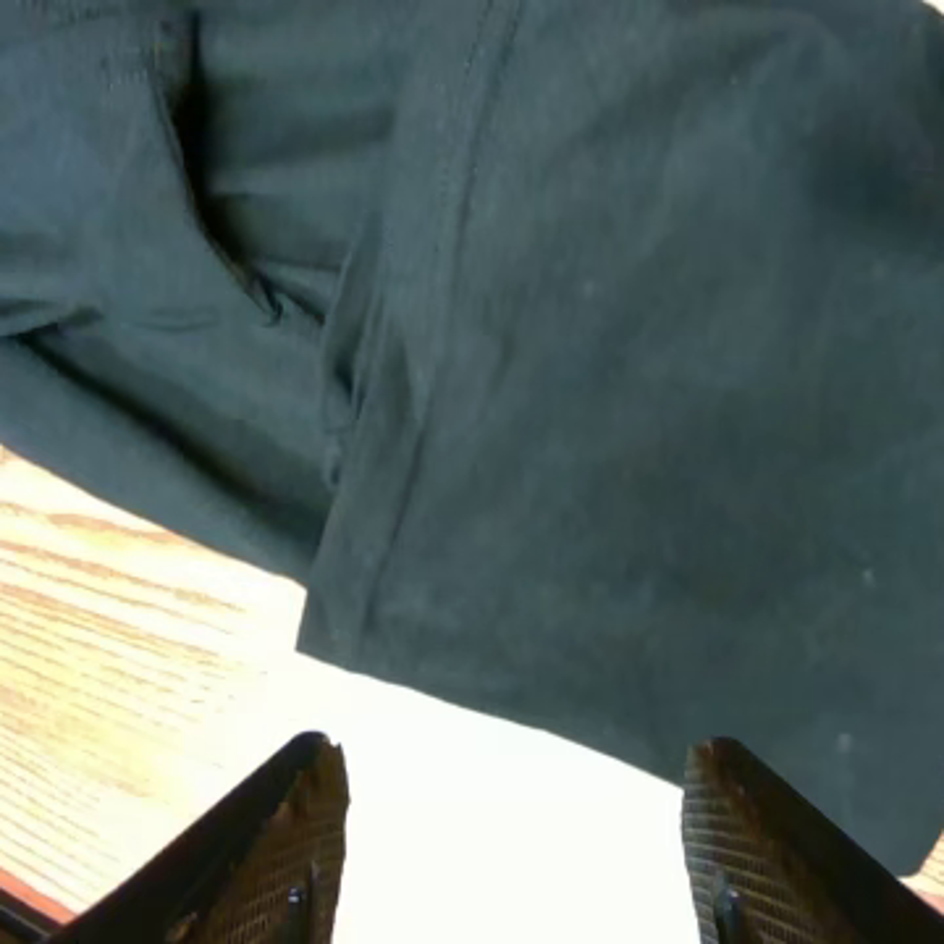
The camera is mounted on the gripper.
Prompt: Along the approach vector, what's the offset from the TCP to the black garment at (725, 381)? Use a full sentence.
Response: The approach-axis offset between the TCP and the black garment at (725, 381) is 137 mm.

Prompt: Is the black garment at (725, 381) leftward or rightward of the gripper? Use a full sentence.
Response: Measured against the claw, the black garment at (725, 381) lies right.

